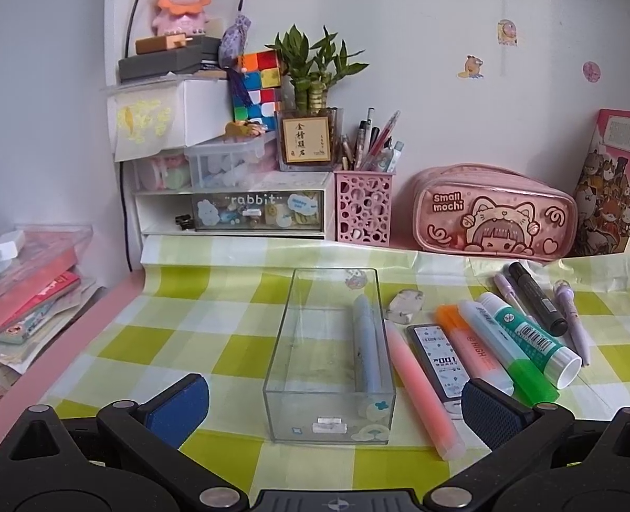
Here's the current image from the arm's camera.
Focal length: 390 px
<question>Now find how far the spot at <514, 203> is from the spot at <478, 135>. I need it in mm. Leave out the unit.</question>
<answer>120</answer>
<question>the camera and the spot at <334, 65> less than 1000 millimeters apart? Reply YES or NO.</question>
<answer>YES</answer>
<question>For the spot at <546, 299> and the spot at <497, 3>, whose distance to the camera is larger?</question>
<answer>spot at <497, 3></answer>
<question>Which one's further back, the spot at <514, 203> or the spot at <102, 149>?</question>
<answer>spot at <102, 149></answer>
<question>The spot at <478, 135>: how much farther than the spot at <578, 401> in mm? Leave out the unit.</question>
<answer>264</answer>
